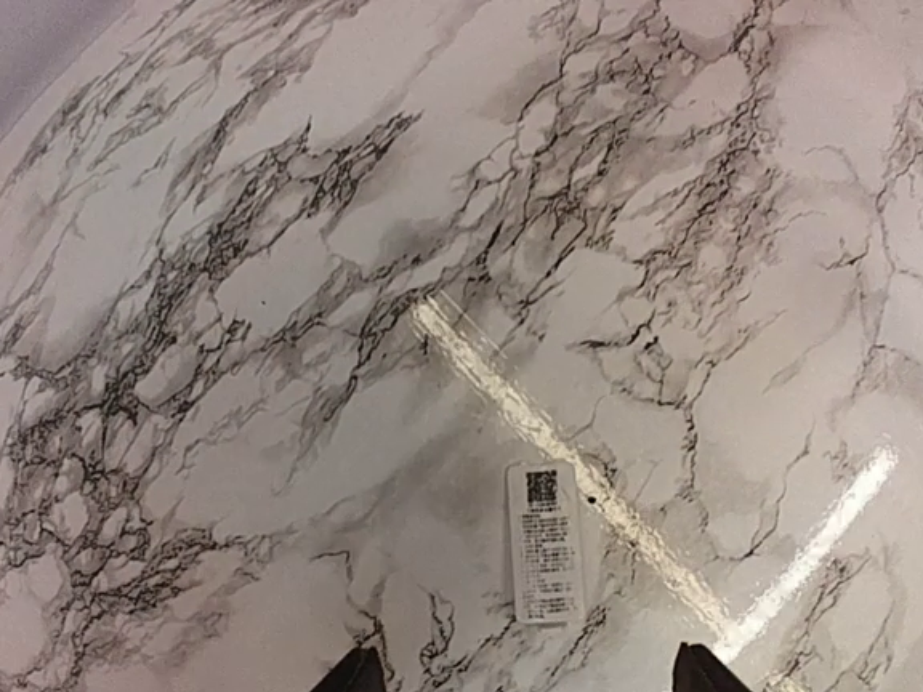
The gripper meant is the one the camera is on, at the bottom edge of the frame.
the QR code forward distance from tips along the gripper's axis (mm): 96
hand lateral shift for the QR code (mm; count right as positive): 5
